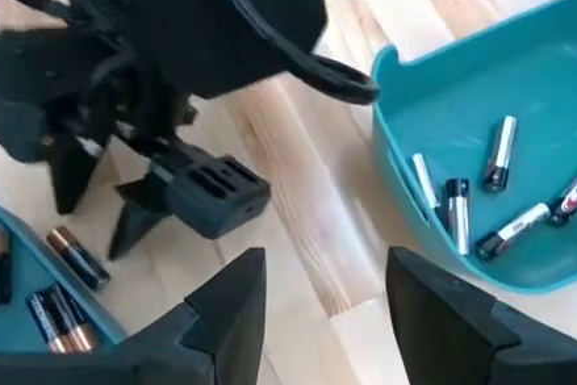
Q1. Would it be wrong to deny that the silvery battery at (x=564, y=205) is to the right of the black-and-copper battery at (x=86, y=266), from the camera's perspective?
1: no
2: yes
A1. 2

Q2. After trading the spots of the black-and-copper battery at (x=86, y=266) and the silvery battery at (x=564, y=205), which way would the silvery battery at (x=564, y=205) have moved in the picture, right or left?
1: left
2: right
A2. 1

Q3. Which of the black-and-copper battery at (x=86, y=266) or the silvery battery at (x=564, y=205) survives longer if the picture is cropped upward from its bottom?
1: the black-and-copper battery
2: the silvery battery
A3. 2

